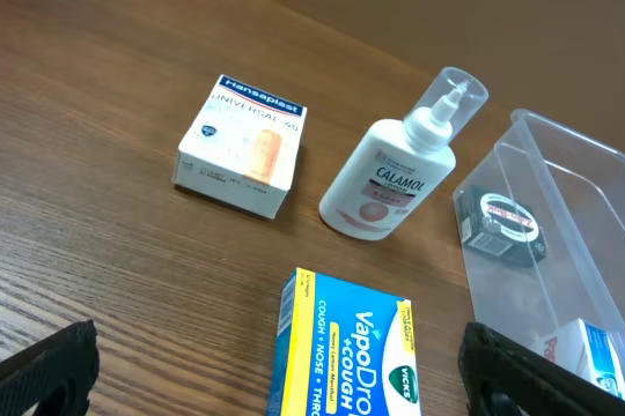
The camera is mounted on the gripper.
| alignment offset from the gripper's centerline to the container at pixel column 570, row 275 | right by 17 cm / down by 6 cm |
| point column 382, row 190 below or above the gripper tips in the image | above |
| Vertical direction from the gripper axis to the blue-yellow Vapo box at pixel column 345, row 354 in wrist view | down |
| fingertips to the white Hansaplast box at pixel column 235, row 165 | 17 cm |
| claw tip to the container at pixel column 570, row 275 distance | 21 cm |
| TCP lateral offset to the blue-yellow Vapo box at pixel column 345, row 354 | right by 4 cm |
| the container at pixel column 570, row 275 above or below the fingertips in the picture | above |
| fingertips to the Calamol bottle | 17 cm |
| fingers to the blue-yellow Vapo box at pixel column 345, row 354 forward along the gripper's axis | 8 cm |
